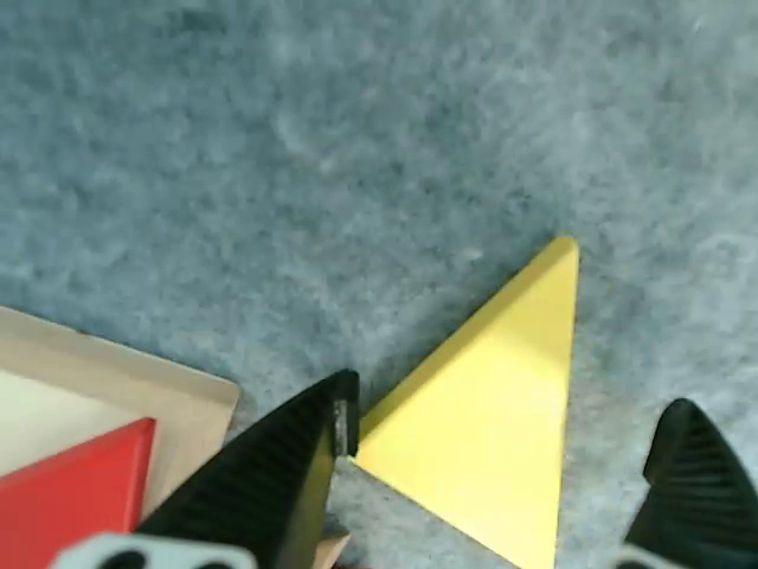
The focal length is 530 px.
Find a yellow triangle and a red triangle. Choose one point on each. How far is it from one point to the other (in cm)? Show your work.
Yellow triangle: pixel (464, 438), depth ≈ 11.7 cm
Red triangle: pixel (79, 492), depth ≈ 12.9 cm
Offset in the image plane ≈ 9.3 cm
Depth offset = 12.9 − 11.7 = 1.2 cm
Total distance = √(offset in the image plane² + depth offset²) = √(9.3² + 1.2²) = 9.4 cm
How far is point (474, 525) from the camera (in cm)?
12.9
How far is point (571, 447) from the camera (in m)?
0.128
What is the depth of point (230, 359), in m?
0.121
